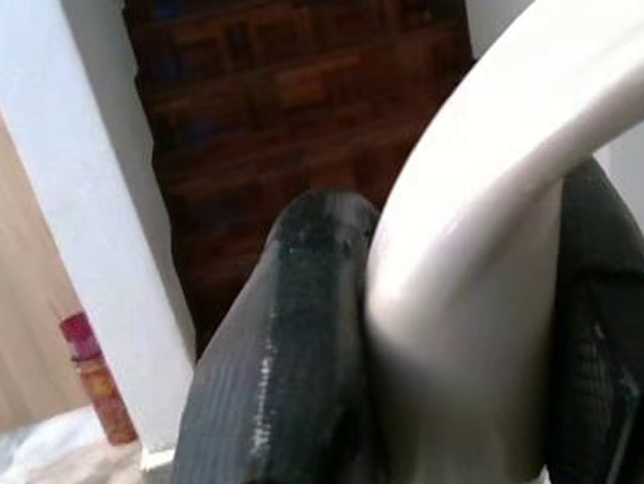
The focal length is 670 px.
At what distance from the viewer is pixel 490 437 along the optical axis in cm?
6.8

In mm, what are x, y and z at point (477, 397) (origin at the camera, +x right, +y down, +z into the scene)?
(15, 15, 65)

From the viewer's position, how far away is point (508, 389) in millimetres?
65

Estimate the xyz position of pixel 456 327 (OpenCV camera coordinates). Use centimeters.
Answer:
(1.2, 0.8, 6.0)

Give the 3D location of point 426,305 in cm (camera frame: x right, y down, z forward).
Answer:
(1.0, 0.6, 6.0)

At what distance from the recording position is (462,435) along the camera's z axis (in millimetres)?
67

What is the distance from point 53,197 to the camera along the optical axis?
106.9cm

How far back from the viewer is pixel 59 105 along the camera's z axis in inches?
40.24

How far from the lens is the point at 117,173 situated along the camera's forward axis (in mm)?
1069

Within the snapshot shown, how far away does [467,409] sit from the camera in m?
0.065

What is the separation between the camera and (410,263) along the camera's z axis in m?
0.061

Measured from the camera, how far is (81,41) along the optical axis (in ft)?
3.469
